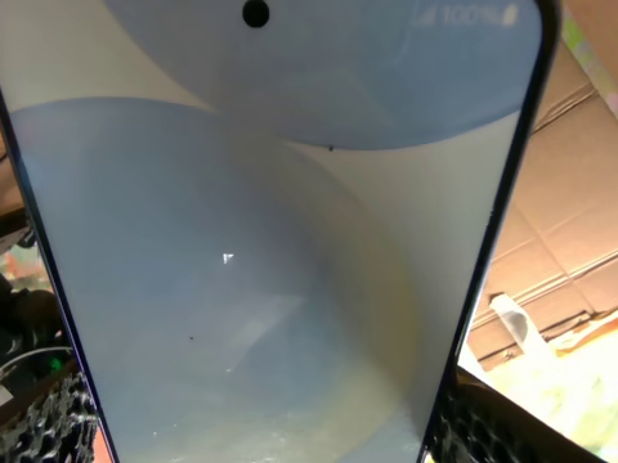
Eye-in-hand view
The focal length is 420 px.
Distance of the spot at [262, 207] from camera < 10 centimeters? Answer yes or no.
yes
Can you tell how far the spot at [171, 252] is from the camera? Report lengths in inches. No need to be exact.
3
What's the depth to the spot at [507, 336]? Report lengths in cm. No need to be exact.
98
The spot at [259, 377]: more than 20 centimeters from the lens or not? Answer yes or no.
no
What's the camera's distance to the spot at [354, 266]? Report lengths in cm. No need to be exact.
7
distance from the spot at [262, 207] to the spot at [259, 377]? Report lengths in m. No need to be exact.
0.04
